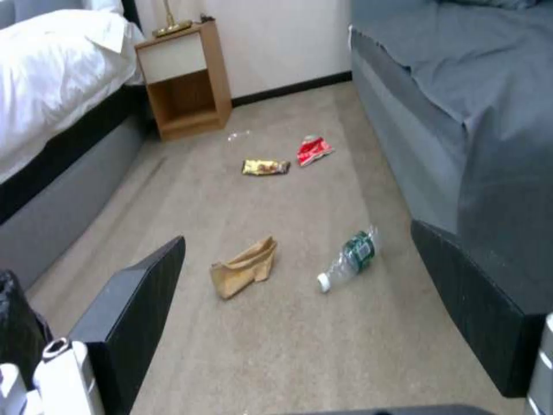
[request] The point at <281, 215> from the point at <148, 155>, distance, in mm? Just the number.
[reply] 1057
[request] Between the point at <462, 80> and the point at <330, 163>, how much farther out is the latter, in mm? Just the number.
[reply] 563
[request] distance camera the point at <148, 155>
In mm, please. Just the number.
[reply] 1645
